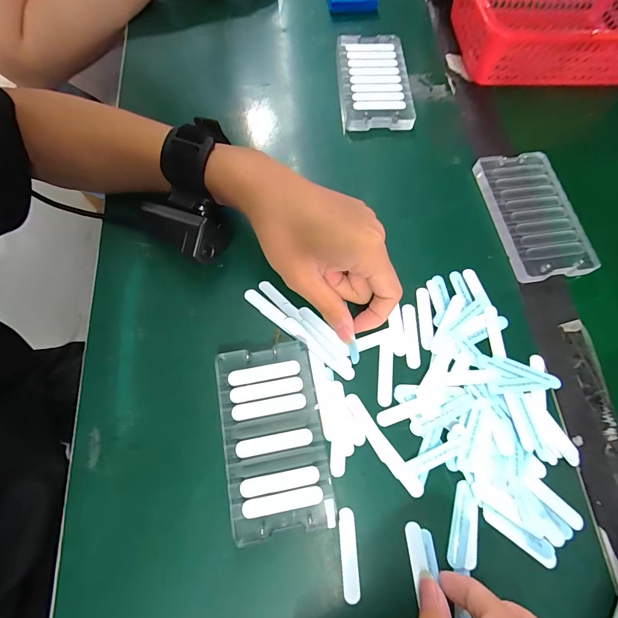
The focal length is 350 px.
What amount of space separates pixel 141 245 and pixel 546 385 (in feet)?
1.115

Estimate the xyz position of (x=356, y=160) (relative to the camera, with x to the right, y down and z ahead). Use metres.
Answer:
(0.046, -0.145, 0.339)

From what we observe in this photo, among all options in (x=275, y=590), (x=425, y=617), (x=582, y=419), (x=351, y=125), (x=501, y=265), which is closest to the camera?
(x=425, y=617)

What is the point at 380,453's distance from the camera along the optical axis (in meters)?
0.241

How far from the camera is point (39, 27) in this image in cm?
36.5

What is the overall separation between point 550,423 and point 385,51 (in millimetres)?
387

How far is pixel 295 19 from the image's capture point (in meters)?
0.401

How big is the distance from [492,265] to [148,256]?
0.958 ft

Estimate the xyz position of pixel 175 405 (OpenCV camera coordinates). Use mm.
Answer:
(-97, 70, 252)

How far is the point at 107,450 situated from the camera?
0.784ft

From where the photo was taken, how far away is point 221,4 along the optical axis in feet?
1.390

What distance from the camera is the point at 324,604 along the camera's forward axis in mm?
215

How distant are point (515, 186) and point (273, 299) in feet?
0.790

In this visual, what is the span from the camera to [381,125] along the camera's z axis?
0.341 m

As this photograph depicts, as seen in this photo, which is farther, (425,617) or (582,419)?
(582,419)

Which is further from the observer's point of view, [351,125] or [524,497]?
[351,125]

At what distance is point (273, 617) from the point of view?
0.215 metres

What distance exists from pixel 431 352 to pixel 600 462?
0.135m

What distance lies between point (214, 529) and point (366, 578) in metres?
0.103

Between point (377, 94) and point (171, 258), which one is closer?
point (171, 258)

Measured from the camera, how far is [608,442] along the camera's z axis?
24.9 centimetres

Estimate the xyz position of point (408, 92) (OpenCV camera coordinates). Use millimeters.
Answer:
(100, -219, 351)

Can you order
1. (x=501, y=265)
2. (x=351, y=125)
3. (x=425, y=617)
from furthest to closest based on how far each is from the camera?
(x=351, y=125) → (x=501, y=265) → (x=425, y=617)
